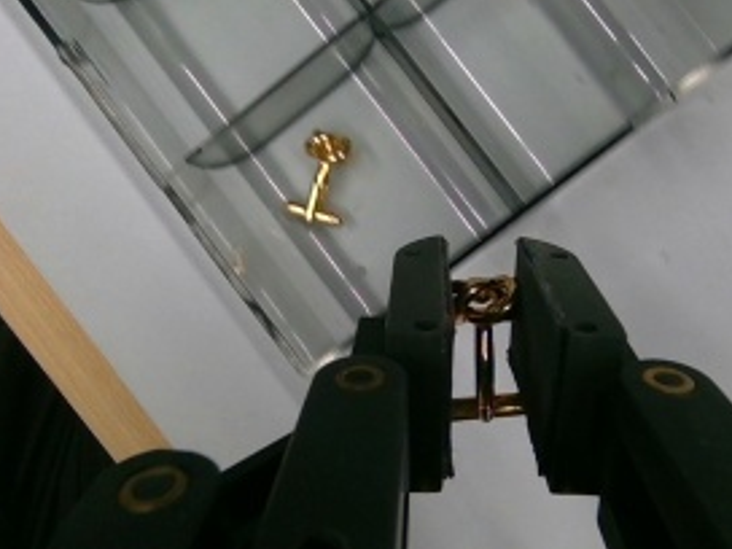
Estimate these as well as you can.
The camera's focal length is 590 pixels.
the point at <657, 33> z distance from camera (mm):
153
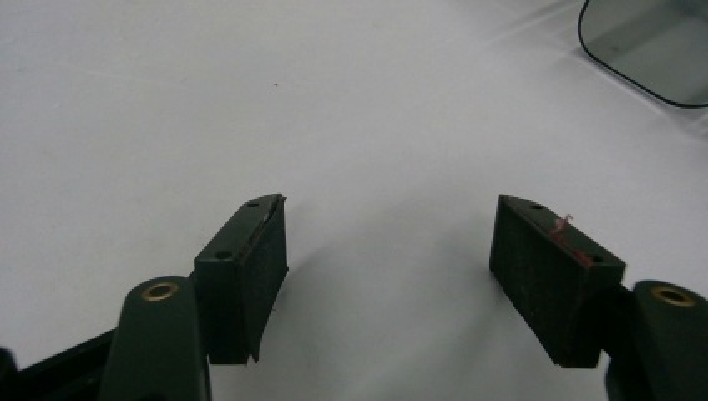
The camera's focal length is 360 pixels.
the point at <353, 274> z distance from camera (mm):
109
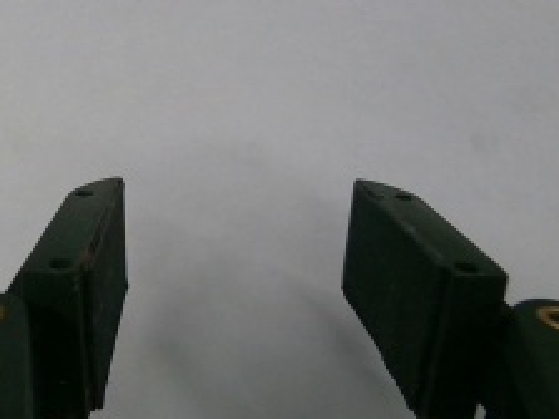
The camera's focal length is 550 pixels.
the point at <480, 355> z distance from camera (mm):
74
